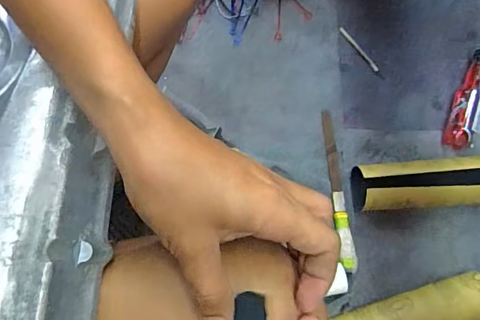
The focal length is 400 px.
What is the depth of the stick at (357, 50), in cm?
80.3
